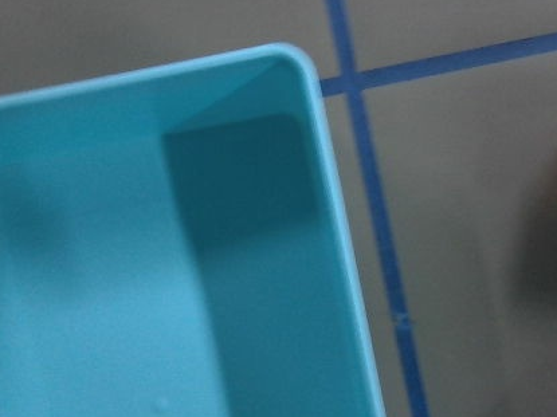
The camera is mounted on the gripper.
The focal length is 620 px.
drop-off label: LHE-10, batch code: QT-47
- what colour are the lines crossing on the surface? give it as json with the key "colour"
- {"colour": "blue"}
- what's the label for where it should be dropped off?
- LHE-10
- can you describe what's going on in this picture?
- it's a close, slightly blurry view of part of a smooth plastic container that looks empty, sitting on a greyish surface. straight lines cross on the surface next to it, and there's a dark blurry patch over at the right edge.
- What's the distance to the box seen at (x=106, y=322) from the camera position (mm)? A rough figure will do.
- about 365 mm
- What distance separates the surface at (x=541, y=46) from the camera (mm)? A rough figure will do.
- about 343 mm
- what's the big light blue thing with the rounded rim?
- an empty plastic bin or tray
